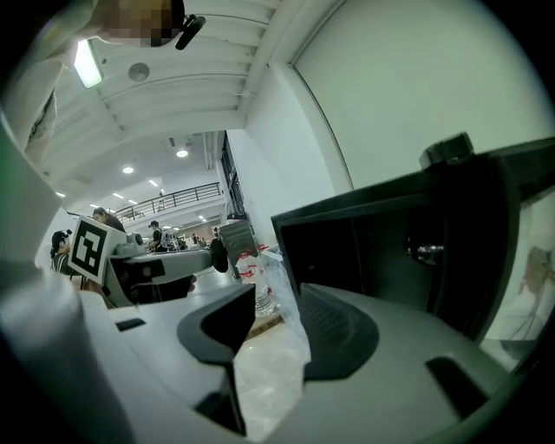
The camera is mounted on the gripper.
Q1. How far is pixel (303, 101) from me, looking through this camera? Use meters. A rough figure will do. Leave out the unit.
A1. 0.87

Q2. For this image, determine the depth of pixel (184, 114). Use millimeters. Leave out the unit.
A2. 1372

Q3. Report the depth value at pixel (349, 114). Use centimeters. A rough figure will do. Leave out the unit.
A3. 73

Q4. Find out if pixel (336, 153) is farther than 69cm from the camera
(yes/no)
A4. Yes

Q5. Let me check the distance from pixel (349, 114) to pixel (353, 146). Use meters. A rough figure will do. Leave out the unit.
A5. 0.24

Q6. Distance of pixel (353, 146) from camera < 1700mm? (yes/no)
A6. Yes

